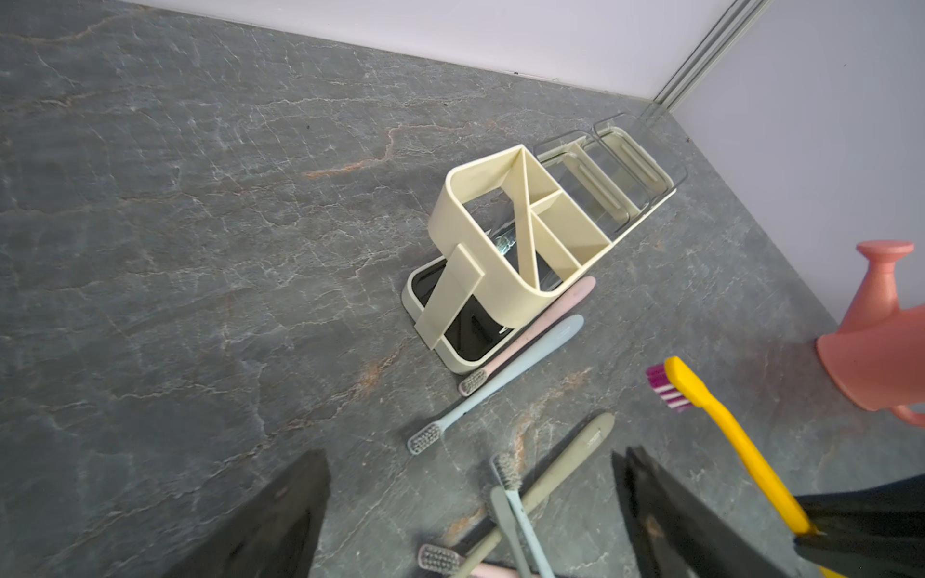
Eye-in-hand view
What offset, measured in the gripper's frame, separates the fingertips from the cream toothbrush holder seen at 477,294? Roughly is fine.

right: 1 cm, up: 1 cm, forward: 9 cm

Which one is closer to the fingertips here, the pink toothbrush seen at 477,384 or the yellow toothbrush seen at 676,382?

the yellow toothbrush

